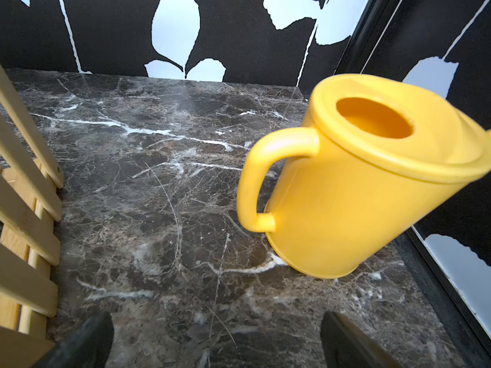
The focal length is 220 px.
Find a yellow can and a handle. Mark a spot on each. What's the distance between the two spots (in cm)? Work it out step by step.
Yellow can: pixel (384, 150), depth ~ 10.2 cm
Handle: pixel (288, 142), depth ~ 12.4 cm
Offset in the image plane ~ 3.9 cm
Depth offset = 12.4 - 10.2 = 2.2 cm
Distance = sqrt(offset in the image plane**2 + depth offset**2) = sqrt(3.9**2 + 2.2**2) = 4.5 cm
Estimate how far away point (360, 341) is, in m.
0.072
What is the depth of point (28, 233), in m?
0.142
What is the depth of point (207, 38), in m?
0.351
